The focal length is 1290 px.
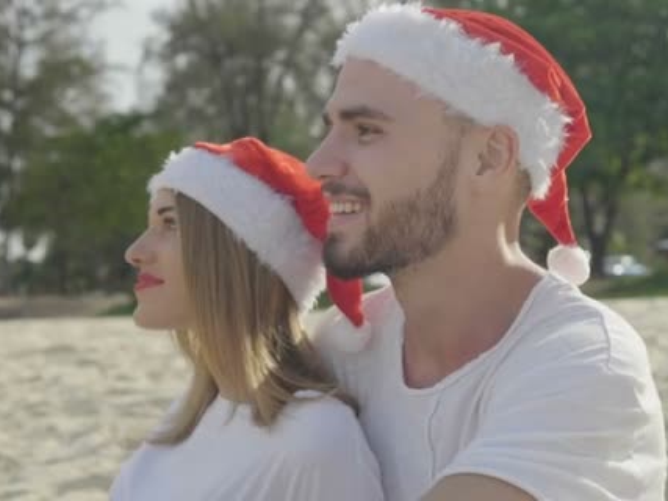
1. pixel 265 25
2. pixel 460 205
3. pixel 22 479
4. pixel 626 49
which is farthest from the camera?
pixel 265 25

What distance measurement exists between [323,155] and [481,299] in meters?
0.40

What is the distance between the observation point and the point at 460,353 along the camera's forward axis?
96.7 inches

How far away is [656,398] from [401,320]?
2.17 ft

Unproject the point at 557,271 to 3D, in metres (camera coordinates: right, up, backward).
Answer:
(0.47, -0.04, -2.71)

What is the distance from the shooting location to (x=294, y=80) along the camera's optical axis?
108ft

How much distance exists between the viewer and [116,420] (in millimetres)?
5743

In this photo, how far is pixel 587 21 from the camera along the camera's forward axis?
25.6 meters

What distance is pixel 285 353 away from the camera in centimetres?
283

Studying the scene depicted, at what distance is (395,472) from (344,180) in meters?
0.59

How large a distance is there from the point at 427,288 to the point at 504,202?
22cm

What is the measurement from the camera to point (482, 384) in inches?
90.9

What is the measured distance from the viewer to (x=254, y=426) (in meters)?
2.71

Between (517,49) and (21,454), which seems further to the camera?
(21,454)

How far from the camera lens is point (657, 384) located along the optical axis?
545 cm

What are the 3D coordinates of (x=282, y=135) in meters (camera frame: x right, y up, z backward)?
(-1.38, 3.07, -34.47)

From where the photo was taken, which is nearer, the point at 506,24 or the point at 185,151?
the point at 506,24

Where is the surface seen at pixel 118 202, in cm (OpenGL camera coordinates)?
(-449, 99, -2677)

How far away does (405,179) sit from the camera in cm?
236

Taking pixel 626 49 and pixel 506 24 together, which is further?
pixel 626 49

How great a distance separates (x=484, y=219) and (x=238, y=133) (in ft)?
102

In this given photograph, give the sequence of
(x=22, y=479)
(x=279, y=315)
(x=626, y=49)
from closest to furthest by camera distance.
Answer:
(x=279, y=315), (x=22, y=479), (x=626, y=49)

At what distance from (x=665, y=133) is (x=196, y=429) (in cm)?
2441
